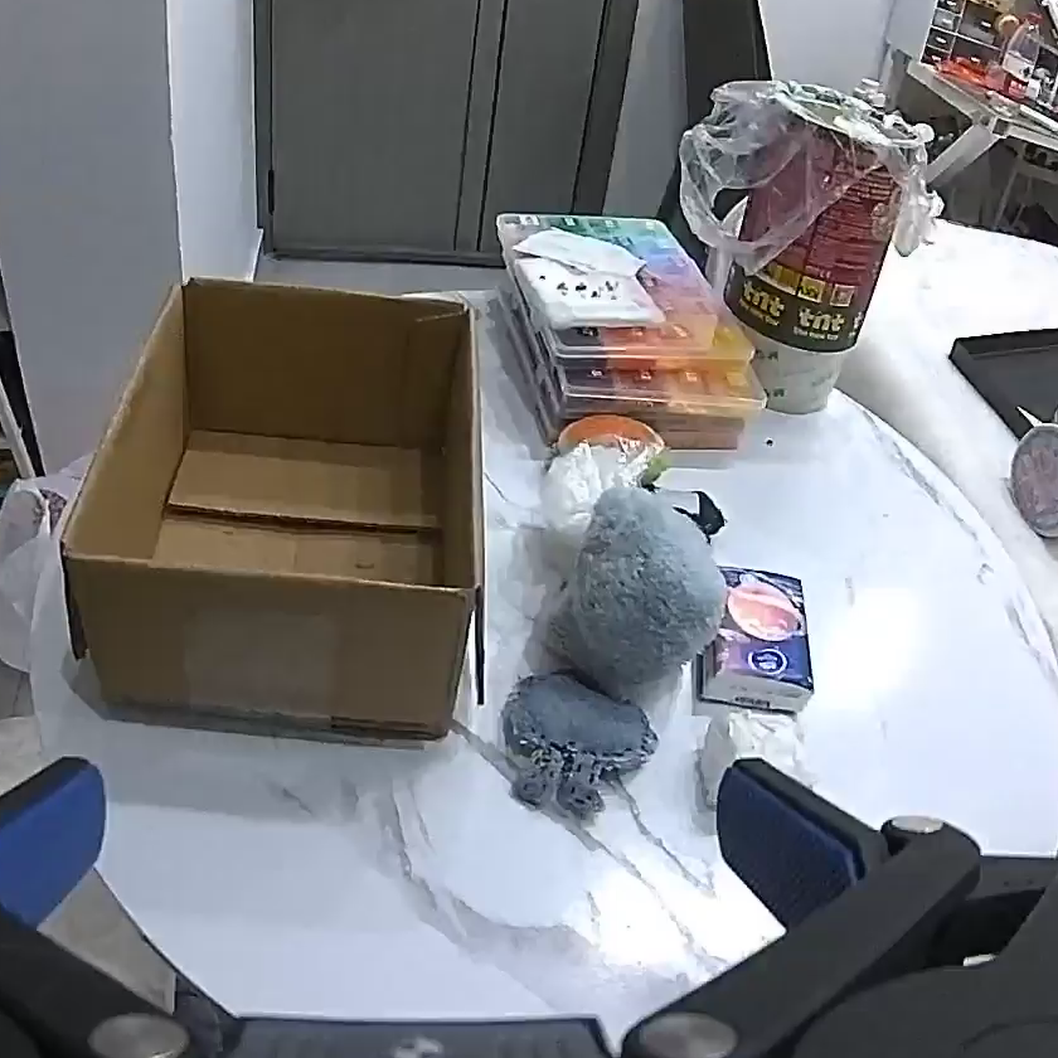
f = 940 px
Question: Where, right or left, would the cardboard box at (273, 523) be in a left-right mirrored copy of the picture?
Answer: right

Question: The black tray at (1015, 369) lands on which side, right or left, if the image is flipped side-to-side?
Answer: left

